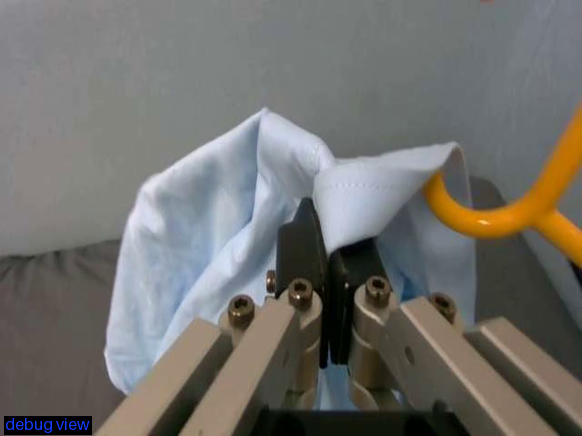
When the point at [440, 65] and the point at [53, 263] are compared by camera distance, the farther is the point at [53, 263].
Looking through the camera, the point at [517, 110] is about 48.9 cm away.
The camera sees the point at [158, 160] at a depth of 55.5 cm.
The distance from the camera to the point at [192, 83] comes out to 47.2 cm.
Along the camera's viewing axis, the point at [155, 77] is 46.1 cm out.
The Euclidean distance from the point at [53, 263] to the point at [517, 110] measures 86.3 cm.
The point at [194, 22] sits 41.7 cm from the camera.
